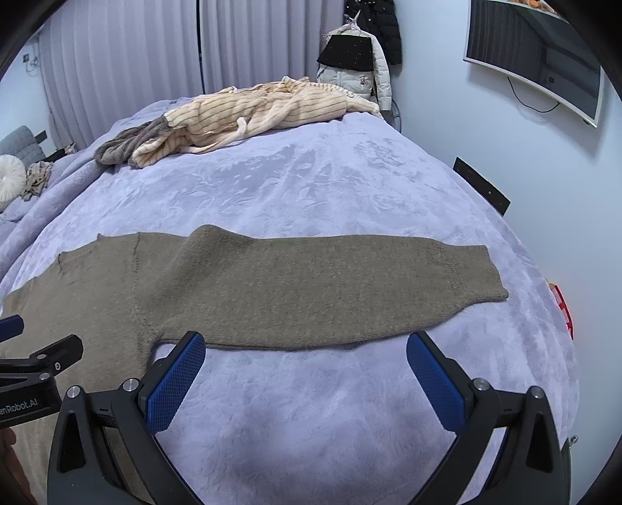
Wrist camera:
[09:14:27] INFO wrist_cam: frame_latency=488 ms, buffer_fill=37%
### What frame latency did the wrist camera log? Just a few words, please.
488 ms

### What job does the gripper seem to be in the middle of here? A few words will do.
Handling or folding a sweater

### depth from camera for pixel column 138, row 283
239 mm

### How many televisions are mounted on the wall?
There is one television on the wall.

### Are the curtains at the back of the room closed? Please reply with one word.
Yes

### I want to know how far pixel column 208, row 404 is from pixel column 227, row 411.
17 mm

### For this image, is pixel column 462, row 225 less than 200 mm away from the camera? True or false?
false

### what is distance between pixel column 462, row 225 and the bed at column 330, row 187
199 mm

